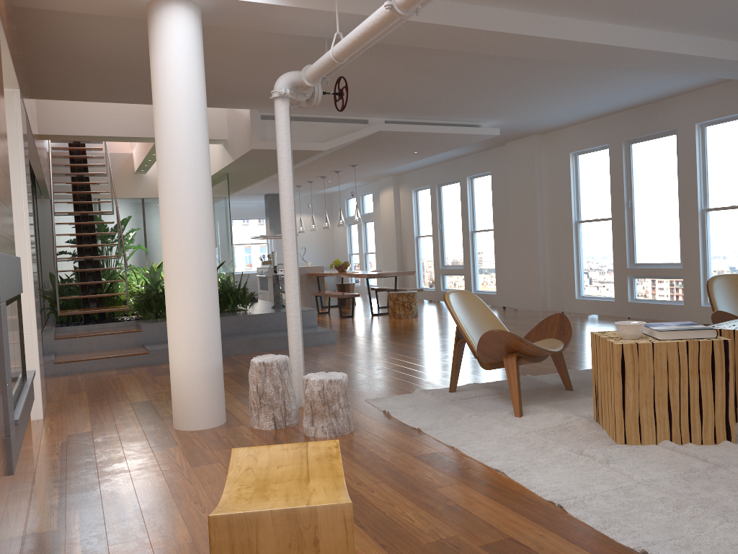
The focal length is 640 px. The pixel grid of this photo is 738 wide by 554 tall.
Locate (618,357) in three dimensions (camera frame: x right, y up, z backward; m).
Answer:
(1.23, -0.40, -3.15)

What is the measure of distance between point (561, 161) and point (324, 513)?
875 cm

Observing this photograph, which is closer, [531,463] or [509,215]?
[531,463]

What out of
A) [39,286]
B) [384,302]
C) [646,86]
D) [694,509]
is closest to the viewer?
[694,509]

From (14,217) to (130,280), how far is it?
489cm

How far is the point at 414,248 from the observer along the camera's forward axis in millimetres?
13656

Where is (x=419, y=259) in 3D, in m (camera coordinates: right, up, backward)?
(1.07, 0.38, -13.61)

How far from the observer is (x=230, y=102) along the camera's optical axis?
677 cm

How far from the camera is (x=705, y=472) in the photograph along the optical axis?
2.75 m

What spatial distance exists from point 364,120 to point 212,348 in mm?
4718

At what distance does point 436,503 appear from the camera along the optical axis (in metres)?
2.60

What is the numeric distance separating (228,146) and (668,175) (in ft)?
18.1

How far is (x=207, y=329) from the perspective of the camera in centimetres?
395

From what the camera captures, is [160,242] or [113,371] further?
[160,242]

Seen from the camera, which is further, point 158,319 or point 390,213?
point 390,213

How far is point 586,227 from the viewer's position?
9.20 meters

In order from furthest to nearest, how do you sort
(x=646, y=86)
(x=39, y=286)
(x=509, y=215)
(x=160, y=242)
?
1. (x=160, y=242)
2. (x=509, y=215)
3. (x=39, y=286)
4. (x=646, y=86)

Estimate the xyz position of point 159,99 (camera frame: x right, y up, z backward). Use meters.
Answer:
(-1.27, 1.07, -3.88)

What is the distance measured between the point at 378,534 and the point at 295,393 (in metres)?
2.13

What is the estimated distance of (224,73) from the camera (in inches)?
226

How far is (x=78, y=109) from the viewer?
24.4 ft

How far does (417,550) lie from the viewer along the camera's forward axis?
2202mm

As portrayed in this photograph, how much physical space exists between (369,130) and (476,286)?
4.86 m
